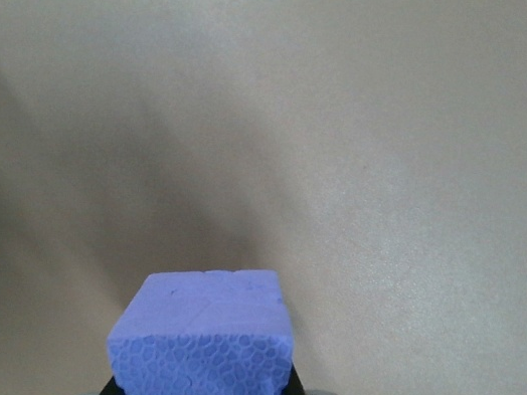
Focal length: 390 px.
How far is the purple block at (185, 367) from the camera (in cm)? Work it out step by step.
Real size ≈ 5.7 cm
Edges: (112, 367), (290, 367)
Size in the image = 290 − 112 = 178 px
Distance from the camera = focal length × real size / size in the image = 390 × 5.7 / 178 = 12.5 cm
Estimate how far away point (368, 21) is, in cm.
20.0
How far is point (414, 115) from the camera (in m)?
0.20
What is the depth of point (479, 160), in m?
0.20
